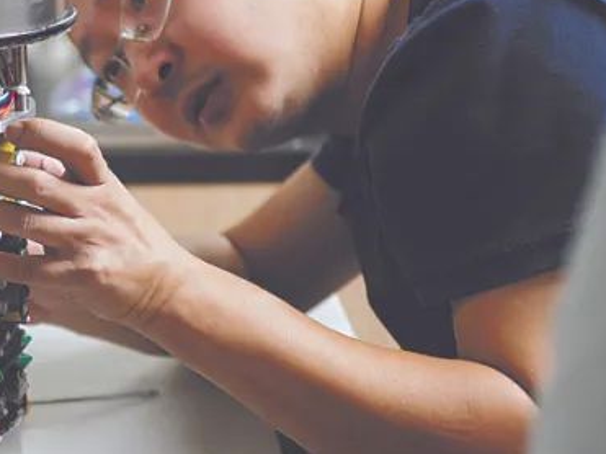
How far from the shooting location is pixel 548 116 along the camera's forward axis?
41.7 inches

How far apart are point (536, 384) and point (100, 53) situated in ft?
1.57

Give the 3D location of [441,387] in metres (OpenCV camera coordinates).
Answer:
(0.09, 0.10, 1.08)

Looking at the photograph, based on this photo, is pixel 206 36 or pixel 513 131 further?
pixel 206 36

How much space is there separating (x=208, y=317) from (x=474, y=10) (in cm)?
26

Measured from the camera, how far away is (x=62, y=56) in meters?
2.24

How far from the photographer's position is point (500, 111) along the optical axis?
41.9 inches

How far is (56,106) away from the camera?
1929 mm

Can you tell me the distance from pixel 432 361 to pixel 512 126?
0.16 meters

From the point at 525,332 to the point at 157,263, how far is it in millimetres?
236

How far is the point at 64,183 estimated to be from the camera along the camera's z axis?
1009 mm

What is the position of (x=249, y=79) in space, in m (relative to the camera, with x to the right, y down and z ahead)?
(-0.04, -0.12, 1.34)

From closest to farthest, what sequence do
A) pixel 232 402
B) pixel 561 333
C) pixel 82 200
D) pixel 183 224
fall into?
pixel 561 333
pixel 82 200
pixel 232 402
pixel 183 224

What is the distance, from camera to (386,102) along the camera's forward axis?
3.69 ft

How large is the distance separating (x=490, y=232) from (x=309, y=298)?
0.48 meters

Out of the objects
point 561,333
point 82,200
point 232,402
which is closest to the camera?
point 561,333

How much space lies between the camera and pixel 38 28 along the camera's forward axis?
933 millimetres

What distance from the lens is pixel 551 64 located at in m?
1.07

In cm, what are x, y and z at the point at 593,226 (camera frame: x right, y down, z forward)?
(7, 0, 42)

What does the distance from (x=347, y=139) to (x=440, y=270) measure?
0.42 metres

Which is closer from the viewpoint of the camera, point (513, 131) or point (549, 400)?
point (549, 400)

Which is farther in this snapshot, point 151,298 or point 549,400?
point 151,298

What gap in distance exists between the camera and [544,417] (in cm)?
43
